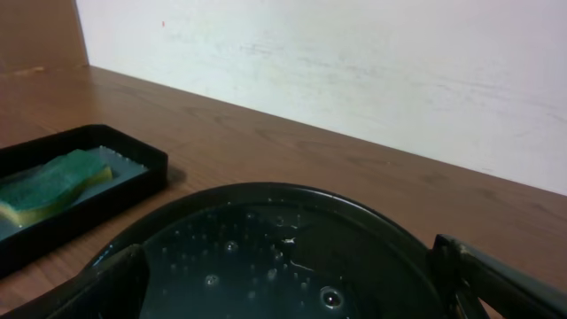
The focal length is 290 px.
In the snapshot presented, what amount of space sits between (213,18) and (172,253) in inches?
21.25

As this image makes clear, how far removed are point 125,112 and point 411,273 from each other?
2.019ft

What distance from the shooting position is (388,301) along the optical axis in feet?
0.889

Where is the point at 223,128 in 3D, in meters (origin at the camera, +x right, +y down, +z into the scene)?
(-0.118, -0.063, 0.596)

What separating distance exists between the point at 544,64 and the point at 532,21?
67 millimetres

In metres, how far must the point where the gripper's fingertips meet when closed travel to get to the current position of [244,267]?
0.214

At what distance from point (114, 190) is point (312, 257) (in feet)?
0.775

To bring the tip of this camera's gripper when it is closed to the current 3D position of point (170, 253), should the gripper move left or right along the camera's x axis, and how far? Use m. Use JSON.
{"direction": "left", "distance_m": 0.114}

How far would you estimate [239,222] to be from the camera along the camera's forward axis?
344 mm

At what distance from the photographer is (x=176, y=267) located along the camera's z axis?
28.4cm

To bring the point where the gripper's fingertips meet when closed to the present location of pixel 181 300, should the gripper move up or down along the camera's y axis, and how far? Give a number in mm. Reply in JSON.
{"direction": "down", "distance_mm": 92}

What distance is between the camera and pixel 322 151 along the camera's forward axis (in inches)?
21.59

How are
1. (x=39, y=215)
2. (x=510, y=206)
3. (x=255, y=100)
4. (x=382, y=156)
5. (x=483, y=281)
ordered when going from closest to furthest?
(x=483, y=281)
(x=39, y=215)
(x=510, y=206)
(x=382, y=156)
(x=255, y=100)

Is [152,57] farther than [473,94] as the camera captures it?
Yes

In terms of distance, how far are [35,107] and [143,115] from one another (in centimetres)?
22.2

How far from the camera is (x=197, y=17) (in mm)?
658

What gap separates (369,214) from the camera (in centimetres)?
35.5

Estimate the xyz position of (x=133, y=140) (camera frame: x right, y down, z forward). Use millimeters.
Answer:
(-220, -27, 428)

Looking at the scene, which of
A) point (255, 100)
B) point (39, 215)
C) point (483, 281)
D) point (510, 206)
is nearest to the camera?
point (483, 281)

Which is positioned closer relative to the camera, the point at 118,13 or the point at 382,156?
the point at 382,156

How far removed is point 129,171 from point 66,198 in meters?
0.095

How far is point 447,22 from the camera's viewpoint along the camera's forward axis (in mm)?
461

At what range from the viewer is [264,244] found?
0.320m

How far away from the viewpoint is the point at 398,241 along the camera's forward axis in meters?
0.331

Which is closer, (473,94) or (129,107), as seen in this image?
(473,94)

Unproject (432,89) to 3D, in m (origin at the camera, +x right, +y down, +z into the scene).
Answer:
(0.271, -0.122, 0.510)

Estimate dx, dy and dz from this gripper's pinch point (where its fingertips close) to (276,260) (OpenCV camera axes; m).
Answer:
(-0.004, 0.072, 0.208)
